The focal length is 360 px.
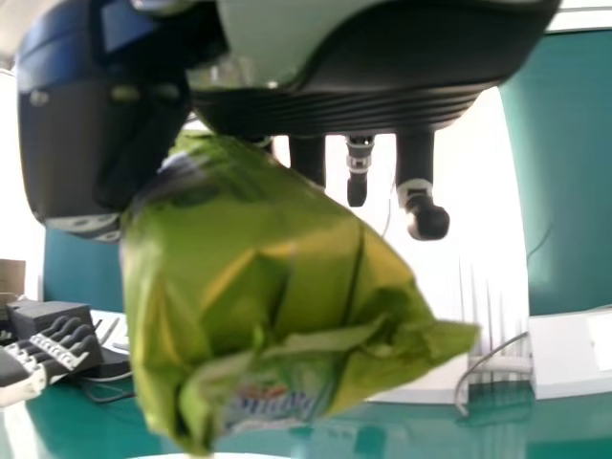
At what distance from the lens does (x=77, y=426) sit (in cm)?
34.2

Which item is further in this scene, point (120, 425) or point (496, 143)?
point (496, 143)

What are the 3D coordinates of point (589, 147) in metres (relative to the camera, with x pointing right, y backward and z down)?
(0.400, -0.455, -0.125)

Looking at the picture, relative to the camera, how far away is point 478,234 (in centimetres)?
52.9

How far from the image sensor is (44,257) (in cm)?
102.6

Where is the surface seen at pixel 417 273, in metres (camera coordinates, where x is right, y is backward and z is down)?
(0.146, -0.563, 0.071)

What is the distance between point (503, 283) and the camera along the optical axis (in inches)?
19.94

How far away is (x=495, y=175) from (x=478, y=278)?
162 mm

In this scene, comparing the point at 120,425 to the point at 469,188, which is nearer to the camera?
the point at 120,425

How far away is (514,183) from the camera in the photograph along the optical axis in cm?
50.7

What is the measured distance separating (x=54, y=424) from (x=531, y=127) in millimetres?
792

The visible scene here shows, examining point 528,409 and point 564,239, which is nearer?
point 528,409

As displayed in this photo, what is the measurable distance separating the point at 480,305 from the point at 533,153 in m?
0.25

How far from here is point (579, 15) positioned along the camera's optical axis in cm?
43.9

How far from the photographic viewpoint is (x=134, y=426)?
14.48 inches

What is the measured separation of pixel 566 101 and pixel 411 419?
0.52 meters

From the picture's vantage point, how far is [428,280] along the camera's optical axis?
0.56 metres

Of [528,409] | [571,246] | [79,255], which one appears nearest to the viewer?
[528,409]

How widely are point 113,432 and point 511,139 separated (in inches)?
26.90

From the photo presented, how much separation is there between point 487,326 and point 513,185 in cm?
22.0

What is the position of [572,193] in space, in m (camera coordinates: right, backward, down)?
(0.368, -0.466, -0.054)

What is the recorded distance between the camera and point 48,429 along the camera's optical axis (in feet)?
1.03

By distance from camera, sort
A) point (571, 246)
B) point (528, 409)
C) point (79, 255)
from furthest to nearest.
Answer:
point (79, 255) → point (571, 246) → point (528, 409)
